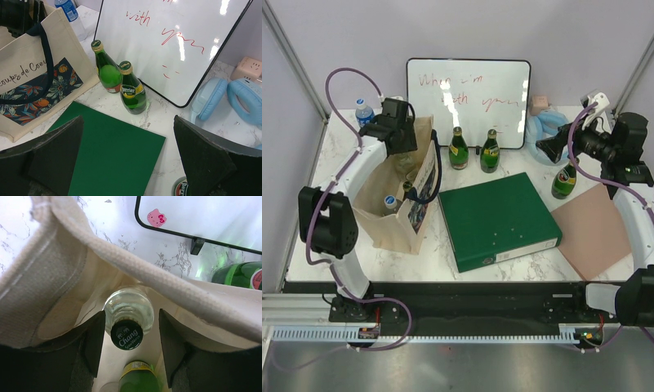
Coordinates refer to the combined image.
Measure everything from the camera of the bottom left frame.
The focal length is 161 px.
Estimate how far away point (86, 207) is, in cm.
27.6
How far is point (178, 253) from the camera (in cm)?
29.0
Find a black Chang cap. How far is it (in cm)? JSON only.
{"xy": [127, 334], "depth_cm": 13.0}
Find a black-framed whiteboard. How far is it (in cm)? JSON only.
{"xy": [196, 216], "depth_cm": 23.4}
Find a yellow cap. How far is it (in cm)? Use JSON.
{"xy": [137, 365], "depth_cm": 28.7}
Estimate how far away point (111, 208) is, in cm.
27.8
